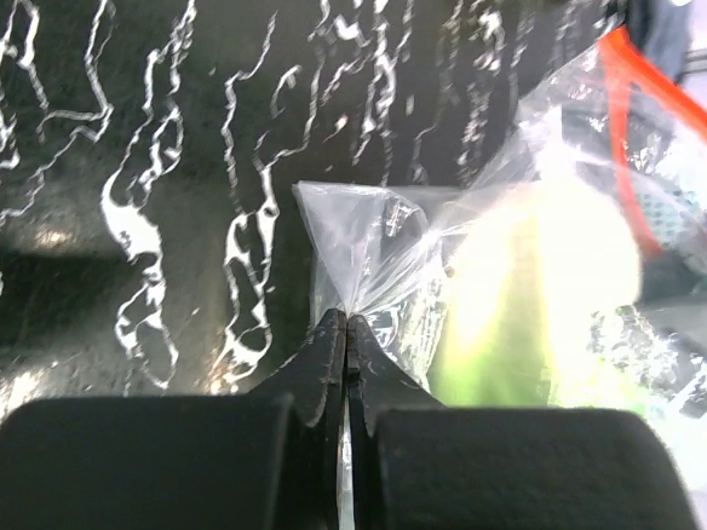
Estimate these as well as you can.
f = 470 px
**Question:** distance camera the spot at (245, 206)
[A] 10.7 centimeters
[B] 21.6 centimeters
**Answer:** B

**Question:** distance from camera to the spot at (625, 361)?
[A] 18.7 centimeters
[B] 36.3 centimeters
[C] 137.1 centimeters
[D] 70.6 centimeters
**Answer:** A

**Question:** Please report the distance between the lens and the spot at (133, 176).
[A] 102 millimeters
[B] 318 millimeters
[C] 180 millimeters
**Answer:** C

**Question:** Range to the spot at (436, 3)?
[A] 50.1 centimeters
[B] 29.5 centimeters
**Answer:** B

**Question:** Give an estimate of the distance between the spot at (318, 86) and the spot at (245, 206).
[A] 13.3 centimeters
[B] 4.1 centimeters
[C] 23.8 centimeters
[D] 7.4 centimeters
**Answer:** D

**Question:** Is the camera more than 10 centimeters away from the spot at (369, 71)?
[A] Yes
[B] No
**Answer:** A

